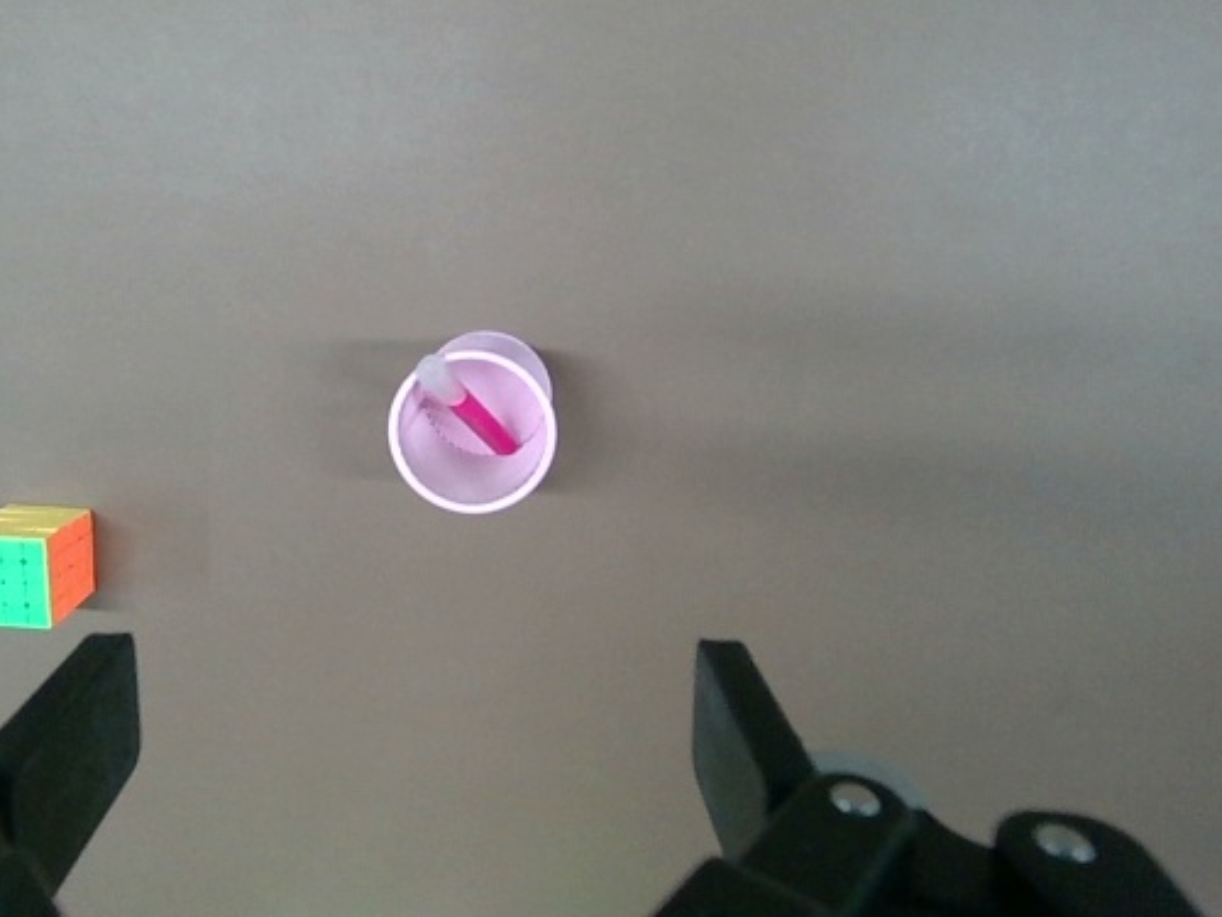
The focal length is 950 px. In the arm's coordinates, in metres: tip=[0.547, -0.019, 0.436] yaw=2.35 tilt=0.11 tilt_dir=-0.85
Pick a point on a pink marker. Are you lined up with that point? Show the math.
Pink marker: at (433, 377)
Where the gripper would land: (537, 381)
Error right in the image ≈ -0.051 m
Error up in the image ≈ 0.014 m
Image right, in the arm's axes = (cos(yaw), sin(yaw)) = (cos(2.35), sin(2.35)) = (-0.703, 0.711)
Image up, in the arm's axes = (-sin(yaw), cos(yaw)) = (-0.711, -0.703)
Move = error right × image right + error up × image up = -0.051 × (-0.703, 0.711) + 0.014 × (-0.711, -0.703) = (0.026, -0.046) m
Goal = tip + move = (0.547, -0.019) + (0.026, -0.046) = (0.573, -0.065) m
Length of the move = √(0.026² + (-0.046)²) = 0.053 m
Lined up (within 0.02 m)? 0.053 ≥ 0.02, so no
